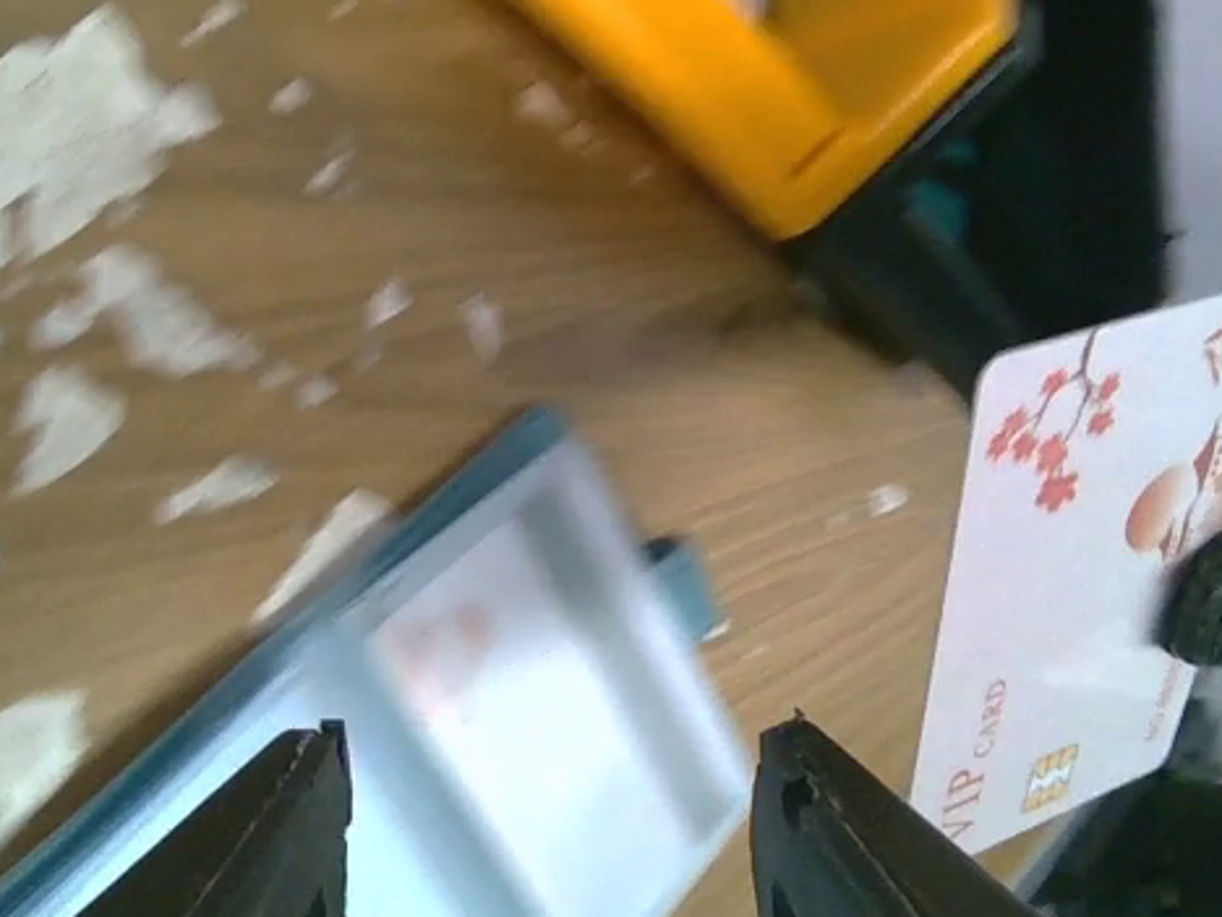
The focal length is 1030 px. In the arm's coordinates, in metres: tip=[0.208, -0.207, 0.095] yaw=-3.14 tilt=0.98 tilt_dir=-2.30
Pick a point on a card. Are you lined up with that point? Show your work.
Card: pixel (1124, 432)
Where the gripper would land, going straight down: (160, 742)
Gap right in the picture ≈ 0.063 m
Gap up in the picture ≈ 0.037 m
Picture right, in the arm's axes = (cos(yaw), sin(yaw)) = (cos(-3.14), sin(-3.14)) = (-1.000, -0.002)
Picture up, in the arm's axes = (-sin(yaw), cos(yaw)) = (0.002, -1.000)
Move = gap right * picture right + gap up * picture up = 0.063 * (-1.000, -0.002) + 0.037 * (0.002, -1.000) = (-0.063, -0.037) m
Target = tip + move = (0.208, -0.207) + (-0.063, -0.037) = (0.145, -0.244) m
Distance to move = sqrt((-0.063)^2 + (-0.037)^2) = 0.073 m
Lined up (within 0.02 m)? 0.073 >= 0.02, so no
